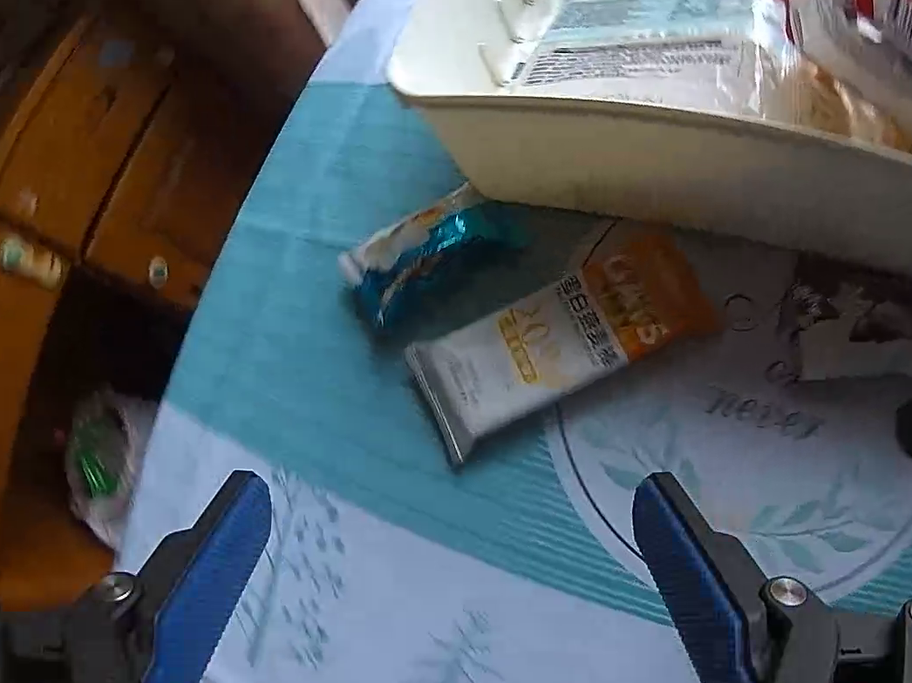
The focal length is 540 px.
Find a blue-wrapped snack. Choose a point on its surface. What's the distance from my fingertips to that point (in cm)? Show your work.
Where the fingertips would meet: at (444, 478), depth ≈ 13.1 cm
Blue-wrapped snack: at (427, 248), depth ≈ 23.9 cm
Ahead = object depth - fingertip depth = 23.9 - 13.1 = 10.8 cm
Right of the fingertips ≈ -0.8 cm
Down from the fingertips ≈ -7.5 cm
Distance = √(ahead² + right² + down²) = √(10.8² + (-0.8)² + (-7.5)²) = 13.2 cm
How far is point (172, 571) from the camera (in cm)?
7.5
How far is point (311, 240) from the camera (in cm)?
28.2
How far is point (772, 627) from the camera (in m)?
0.064
